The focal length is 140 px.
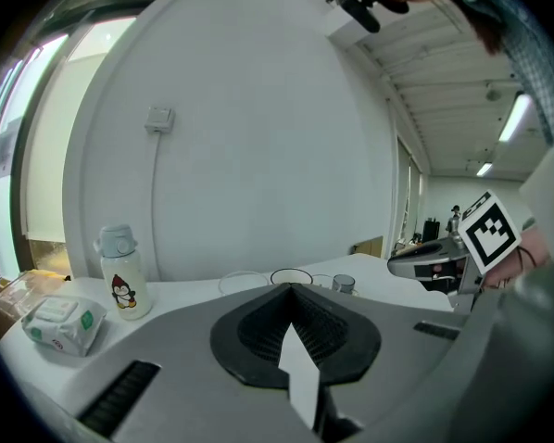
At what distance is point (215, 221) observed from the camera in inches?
18.64

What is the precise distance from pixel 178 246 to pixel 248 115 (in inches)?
21.55

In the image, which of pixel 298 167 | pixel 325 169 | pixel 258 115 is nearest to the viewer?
pixel 258 115

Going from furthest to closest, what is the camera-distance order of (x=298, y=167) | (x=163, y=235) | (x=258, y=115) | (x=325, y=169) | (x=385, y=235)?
(x=385, y=235), (x=325, y=169), (x=298, y=167), (x=258, y=115), (x=163, y=235)

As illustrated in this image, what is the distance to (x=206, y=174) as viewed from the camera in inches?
17.22

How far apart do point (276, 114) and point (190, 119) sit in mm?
344

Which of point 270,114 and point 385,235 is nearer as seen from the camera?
point 270,114

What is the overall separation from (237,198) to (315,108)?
2.041ft

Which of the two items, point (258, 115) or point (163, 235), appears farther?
point (258, 115)

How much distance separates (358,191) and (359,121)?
1.760 feet

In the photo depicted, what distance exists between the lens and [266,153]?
52.1cm

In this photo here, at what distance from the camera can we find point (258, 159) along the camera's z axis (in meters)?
0.51

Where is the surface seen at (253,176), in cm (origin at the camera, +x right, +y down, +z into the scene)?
(-9.0, -17.0, 51.2)

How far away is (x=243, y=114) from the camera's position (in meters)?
0.45

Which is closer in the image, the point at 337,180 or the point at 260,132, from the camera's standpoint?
the point at 260,132

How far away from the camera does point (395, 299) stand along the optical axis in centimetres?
27.1

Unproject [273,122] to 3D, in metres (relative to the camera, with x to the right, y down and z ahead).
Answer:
(-0.018, -0.413, 0.511)

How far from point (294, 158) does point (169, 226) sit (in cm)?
55.4

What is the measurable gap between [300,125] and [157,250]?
773mm

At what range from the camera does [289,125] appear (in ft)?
1.79

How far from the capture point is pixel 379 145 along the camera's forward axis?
96.7 centimetres

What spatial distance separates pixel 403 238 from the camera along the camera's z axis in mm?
2330

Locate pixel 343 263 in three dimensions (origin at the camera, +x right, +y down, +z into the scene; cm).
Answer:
(26.8, 17.5, 52.4)
